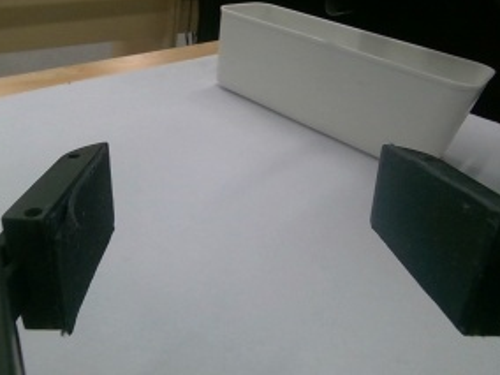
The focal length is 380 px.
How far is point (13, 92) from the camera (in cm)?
45.1
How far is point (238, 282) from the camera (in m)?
0.231
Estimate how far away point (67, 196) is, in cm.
7.5
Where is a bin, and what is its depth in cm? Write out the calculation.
Location: (349, 85)
Opposite edges: (218, 50), (464, 120)
Size in pixels = √((464 − 218)² + (120 − 50)²) = 256 px
Physical size ≈ 26.2 cm
Depth = focal length × physical size ÷ size in pixels = 380 × 26.2 ÷ 256 = 38.9 cm
